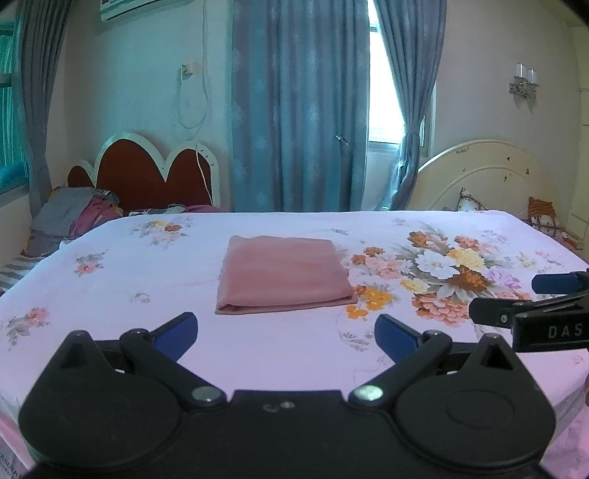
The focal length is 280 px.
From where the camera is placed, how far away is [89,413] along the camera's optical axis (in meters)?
0.042

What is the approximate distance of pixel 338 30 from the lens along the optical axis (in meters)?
1.224

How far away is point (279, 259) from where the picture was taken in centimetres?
56.7

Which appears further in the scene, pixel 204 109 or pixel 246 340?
pixel 204 109

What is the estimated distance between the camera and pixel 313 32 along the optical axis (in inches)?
49.06

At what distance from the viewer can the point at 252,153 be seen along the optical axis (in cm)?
159.8

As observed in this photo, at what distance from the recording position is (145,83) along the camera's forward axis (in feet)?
4.808

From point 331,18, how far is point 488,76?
4.024 ft

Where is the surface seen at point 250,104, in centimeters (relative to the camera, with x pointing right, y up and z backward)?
(-23.6, 87.4, -147.2)

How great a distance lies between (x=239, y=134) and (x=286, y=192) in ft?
1.552

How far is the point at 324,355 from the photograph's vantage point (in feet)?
1.179

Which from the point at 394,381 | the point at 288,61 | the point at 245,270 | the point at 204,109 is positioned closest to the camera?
the point at 394,381

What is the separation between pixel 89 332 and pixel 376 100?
5.822 ft

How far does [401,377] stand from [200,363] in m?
0.333

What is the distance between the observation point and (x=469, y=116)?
1463mm

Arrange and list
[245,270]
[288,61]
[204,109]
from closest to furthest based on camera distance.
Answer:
1. [245,270]
2. [288,61]
3. [204,109]

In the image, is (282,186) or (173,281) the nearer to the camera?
(173,281)

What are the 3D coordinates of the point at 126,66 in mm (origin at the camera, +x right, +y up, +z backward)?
(-1193, 1339, -1397)

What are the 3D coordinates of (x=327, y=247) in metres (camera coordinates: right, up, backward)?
(0.089, 0.004, -0.642)

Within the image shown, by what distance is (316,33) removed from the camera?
125.2cm

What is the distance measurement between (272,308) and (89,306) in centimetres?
36.3

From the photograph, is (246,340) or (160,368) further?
(246,340)

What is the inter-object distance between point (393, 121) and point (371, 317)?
153.0 centimetres
